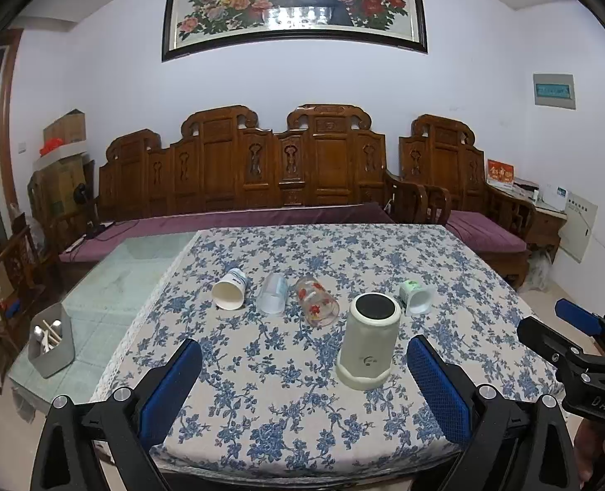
Q1. how far the surface at x=134, y=146 from the surface at x=460, y=330
A1. 2.063 m

Q2. how far the surface at x=428, y=197 from the surface at x=289, y=272
A2. 0.869 m

Q3. how far the surface at x=198, y=422 from the surface at x=482, y=395
A3. 0.365 m

Q4. Is distance camera to the surface at x=134, y=146 smaller than 3.5 m? (Y/N)
A4. Y

Q5. Give the depth of the surface at x=482, y=395 relative to the camera.
A5. 0.058 m

